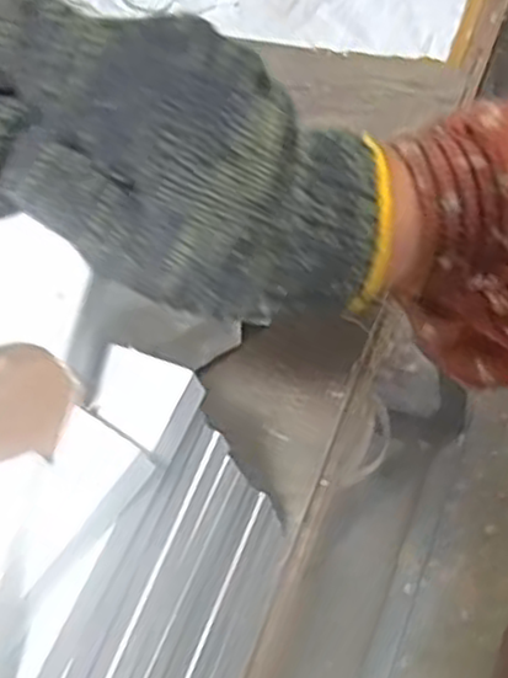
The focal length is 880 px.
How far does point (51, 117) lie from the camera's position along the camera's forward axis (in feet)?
0.706

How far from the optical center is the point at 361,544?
1221 millimetres

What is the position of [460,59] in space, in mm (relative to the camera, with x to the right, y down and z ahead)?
(133, -180, 568)

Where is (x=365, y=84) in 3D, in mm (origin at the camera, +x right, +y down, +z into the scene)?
(71, -161, 560)

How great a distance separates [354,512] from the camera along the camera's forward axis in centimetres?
122.7

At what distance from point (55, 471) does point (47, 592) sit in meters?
0.031

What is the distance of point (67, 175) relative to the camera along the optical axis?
0.740ft

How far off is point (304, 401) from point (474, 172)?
223mm

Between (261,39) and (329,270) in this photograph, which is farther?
(261,39)

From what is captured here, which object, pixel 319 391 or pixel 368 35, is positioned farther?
pixel 368 35

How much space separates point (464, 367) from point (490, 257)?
0.194 ft

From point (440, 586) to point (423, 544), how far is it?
0.062 metres

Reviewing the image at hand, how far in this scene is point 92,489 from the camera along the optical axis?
9.03 inches

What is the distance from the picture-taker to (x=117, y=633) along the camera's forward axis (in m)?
0.277

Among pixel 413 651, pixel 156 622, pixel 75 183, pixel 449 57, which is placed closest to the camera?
pixel 75 183

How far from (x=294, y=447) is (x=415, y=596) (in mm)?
844

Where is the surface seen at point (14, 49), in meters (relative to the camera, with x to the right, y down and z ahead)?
(-0.055, -0.066, 0.205)

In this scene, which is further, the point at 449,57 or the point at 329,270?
the point at 449,57

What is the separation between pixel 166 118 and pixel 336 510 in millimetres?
1055

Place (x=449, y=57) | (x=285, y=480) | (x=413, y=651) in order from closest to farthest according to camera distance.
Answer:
(x=285, y=480) < (x=449, y=57) < (x=413, y=651)

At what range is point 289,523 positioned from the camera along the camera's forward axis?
438mm

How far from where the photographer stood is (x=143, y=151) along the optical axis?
21.6 centimetres

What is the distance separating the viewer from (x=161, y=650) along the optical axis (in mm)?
315
